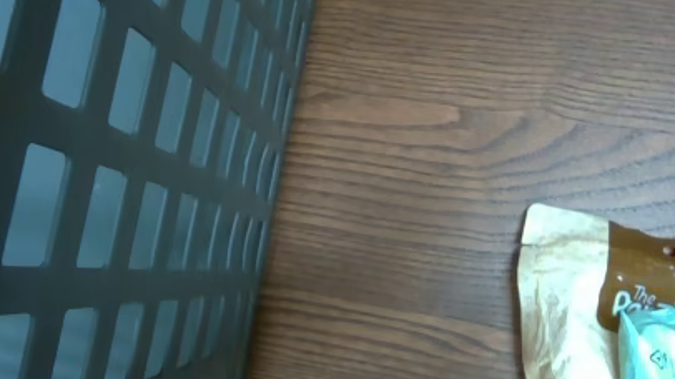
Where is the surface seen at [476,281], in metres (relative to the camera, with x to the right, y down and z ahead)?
(0.079, 0.052, 0.297)

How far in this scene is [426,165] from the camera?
1.033 feet

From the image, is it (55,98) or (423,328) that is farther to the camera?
(423,328)

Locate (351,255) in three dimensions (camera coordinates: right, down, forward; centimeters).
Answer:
(0.9, 3.9, 31.7)

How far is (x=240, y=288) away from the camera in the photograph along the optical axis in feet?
0.87

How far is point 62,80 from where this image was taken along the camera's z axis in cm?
12.1

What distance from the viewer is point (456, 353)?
29.3cm

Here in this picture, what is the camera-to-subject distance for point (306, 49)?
13.14 inches

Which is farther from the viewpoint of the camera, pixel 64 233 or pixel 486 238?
pixel 486 238

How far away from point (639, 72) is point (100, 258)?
0.29 meters

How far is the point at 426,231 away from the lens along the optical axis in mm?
308

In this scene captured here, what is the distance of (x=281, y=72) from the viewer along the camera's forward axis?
0.27 m

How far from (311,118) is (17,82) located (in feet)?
0.77

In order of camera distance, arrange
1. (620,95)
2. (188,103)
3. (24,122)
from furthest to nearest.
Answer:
(620,95)
(188,103)
(24,122)

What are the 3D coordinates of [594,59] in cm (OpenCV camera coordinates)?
(14.7, -7.5, 30.2)

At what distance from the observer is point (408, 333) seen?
0.30 meters

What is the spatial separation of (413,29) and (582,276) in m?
0.18

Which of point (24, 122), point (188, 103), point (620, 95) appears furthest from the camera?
point (620, 95)

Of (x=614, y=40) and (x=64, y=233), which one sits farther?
(x=614, y=40)

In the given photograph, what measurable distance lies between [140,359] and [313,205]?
0.550 ft

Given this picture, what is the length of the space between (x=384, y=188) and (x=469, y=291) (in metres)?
0.08

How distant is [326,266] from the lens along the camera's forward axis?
12.56 inches

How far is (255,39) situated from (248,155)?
0.05 metres
